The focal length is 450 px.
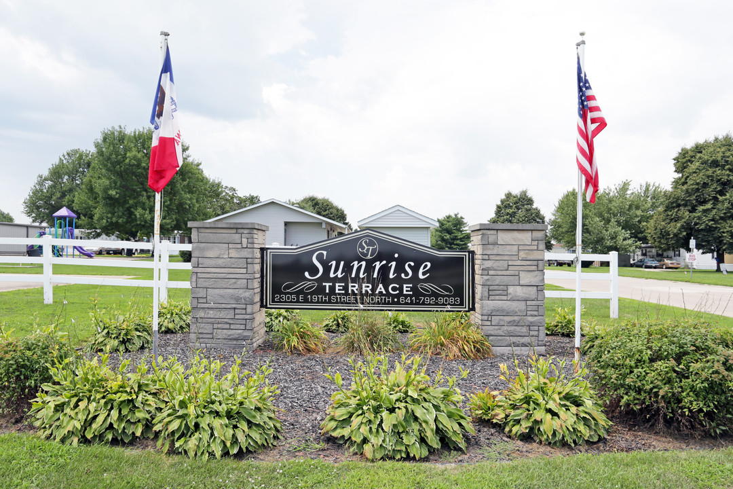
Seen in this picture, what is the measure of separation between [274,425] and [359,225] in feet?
67.3

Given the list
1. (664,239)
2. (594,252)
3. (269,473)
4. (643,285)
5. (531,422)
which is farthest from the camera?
(594,252)

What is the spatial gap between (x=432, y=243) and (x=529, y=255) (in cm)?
2968

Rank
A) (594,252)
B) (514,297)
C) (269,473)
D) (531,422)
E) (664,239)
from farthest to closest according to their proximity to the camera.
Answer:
(594,252), (664,239), (514,297), (531,422), (269,473)

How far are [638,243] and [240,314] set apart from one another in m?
44.7

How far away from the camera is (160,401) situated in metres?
3.46

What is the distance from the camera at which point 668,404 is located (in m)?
3.50

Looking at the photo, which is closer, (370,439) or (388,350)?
(370,439)

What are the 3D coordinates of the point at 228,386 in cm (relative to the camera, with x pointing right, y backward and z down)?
(-105, -346, 108)

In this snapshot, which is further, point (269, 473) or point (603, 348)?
point (603, 348)

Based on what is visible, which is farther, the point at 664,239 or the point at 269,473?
the point at 664,239

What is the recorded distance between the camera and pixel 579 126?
195 inches

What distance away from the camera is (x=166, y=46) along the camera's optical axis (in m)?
4.64

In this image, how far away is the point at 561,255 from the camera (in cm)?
852

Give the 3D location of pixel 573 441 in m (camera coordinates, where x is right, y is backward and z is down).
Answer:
(1.55, -3.38, 1.46)

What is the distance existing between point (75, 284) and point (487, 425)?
1495 cm

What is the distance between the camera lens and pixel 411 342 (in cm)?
603

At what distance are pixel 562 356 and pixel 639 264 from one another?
52.0 meters

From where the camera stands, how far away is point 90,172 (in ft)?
116

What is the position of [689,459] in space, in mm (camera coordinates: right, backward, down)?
(2254, -3160, 1497)

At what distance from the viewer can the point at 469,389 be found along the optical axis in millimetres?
4457

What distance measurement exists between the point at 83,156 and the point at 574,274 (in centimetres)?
6594

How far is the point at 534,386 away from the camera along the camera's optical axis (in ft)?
11.9
